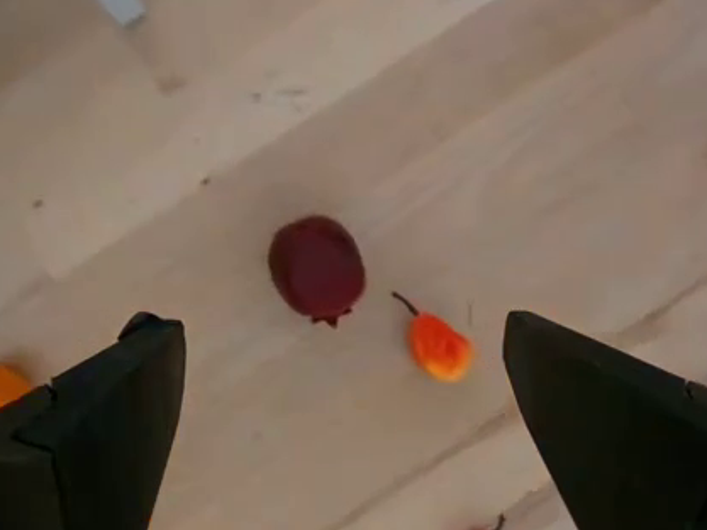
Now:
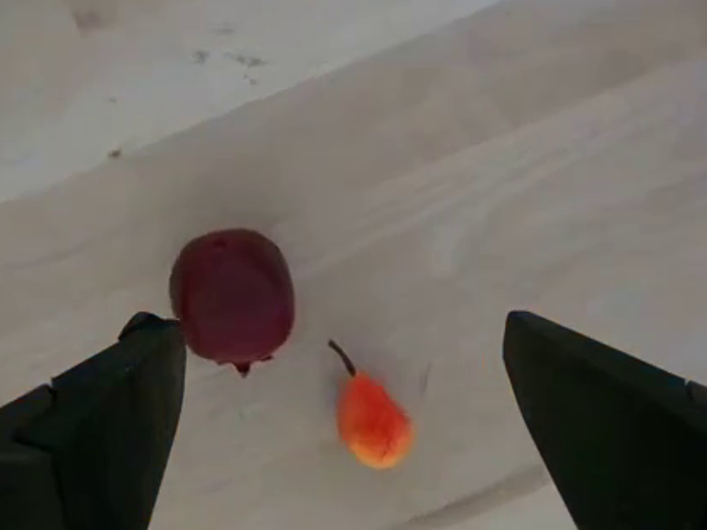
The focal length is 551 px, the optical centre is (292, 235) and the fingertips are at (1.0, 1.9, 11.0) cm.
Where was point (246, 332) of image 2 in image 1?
[332, 293]
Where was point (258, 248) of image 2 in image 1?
[329, 227]
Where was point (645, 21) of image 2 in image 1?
[578, 8]
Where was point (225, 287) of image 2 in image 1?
[312, 260]
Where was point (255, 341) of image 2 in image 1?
[339, 299]
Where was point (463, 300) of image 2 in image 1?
[490, 243]
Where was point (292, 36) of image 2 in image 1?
[320, 69]
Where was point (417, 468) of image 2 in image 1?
[482, 376]
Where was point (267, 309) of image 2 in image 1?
[344, 272]
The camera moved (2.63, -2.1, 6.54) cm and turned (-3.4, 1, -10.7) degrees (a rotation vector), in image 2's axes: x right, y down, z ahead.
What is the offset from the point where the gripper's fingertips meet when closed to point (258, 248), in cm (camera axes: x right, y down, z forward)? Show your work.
In image 1: (329, 227)
Lens distortion: small
Corrected for the turn = (329, 227) rotated by (3.4, -1, 10.7) degrees = (323, 201)
Disparity in x = 323 - 258 = 65 px
Pixels from centre = 323 - 292 = 31 px
Depth = (focal length * move right - pixels from centre * move ahead) / disparity = (551 * 2.63 - 31 * 6.54) / 65 = (1449.13 - 202.74) / 65 = 1246.39 / 65 = 19.2 cm
Right of the camera = (x - centre x) * depth / focal length = (258 - 292) * 19.2 / 551 = -1.2 cm
Down from the camera = (y - centre y) * depth / focal length = (248 - 235) * 19.2 / 551 = 0.5 cm
From the fingertips = (right, down, depth) - fingertips = (-1.2, 0.5, 19.2) - (1.0, 1.9, 11.0) = (-2.2, -1.4, 8.2) cm
Between the fingers? no
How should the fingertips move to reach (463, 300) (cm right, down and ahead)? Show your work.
In image 1: (490, 243)
Lens distortion: small
Corrected for the turn = (490, 243) rotated by (3.4, -1, 10.7) degrees = (477, 246)
Disparity in y = 246 - 300 = -54 px
Pixels from centre = 246 - 235 = 11 px
Depth = (focal length * move down - pixels from centre * move ahead) / disparity = (551 * (-2.1) - 11 * 6.54) / (-54) = (-1157.1 - 71.94) / (-54) = -1229.04 / (-54) = 22.8 cm
Right of the camera = (x - centre x) * depth / focal length = (463 - 292) * 22.8 / 551 = 7.1 cm
Down from the camera = (y - centre y) * depth / focal length = (300 - 235) * 22.8 / 551 = 2.7 cm
From the fingertips = (right, down, depth) - fingertips = (7.1, 2.7, 22.8) - (1.0, 1.9, 11.0) = (6.1, 0.8, 11.8) cm
Between the fingers? no
